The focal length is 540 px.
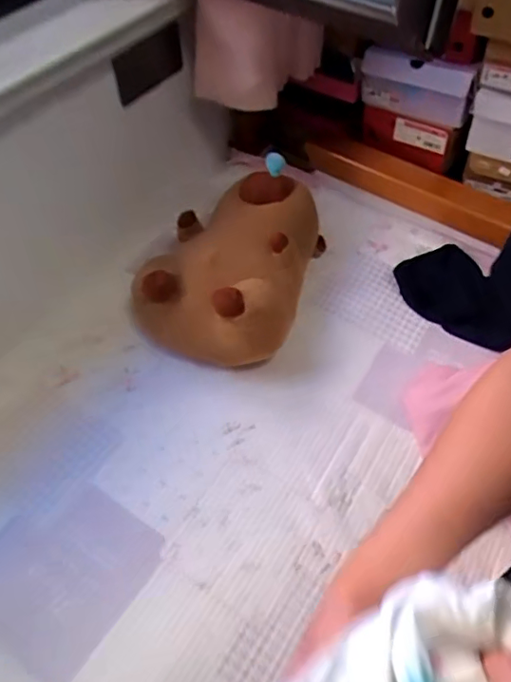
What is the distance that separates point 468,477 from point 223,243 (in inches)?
24.86

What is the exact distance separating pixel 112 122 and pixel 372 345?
0.674 meters

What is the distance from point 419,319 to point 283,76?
57.8cm

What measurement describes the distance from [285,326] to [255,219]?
20.2 centimetres

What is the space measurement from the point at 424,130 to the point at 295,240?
0.431 m

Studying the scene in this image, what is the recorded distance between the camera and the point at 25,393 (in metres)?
1.063

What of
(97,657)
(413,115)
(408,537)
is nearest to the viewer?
(408,537)

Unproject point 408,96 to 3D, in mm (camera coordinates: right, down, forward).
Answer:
(328, -522, 1163)

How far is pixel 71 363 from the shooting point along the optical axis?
1.027 meters

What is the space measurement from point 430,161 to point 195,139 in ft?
1.793

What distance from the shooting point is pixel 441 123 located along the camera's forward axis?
116.9 cm

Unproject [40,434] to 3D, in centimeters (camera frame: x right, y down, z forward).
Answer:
(-38.0, 16.5, 96.1)

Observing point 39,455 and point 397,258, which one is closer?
point 39,455

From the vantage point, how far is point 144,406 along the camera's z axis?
0.996 metres

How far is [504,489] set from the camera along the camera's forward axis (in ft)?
1.449

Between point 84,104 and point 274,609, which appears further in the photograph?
point 84,104

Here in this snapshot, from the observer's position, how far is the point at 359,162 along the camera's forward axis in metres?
1.225

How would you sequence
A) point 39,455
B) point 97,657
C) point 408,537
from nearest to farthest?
1. point 408,537
2. point 97,657
3. point 39,455

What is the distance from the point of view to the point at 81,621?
0.804m

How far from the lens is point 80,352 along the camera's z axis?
3.418 feet

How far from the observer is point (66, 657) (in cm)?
78.0

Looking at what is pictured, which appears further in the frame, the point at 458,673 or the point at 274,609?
the point at 274,609

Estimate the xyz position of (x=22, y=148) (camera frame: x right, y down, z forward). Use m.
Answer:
(-0.400, -0.330, 0.934)
